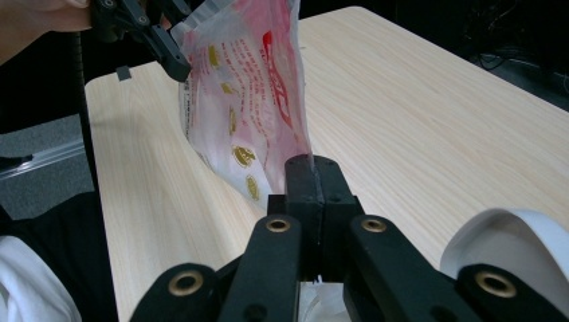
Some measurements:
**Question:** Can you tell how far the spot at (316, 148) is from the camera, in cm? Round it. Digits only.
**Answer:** 38

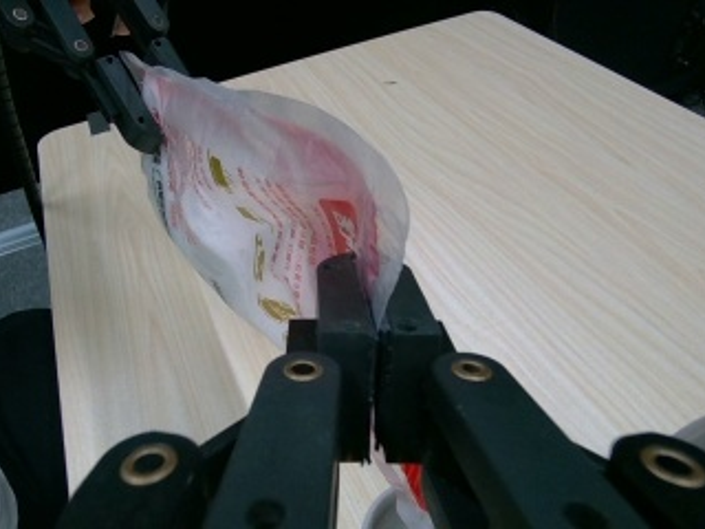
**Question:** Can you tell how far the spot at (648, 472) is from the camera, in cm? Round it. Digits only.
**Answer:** 6

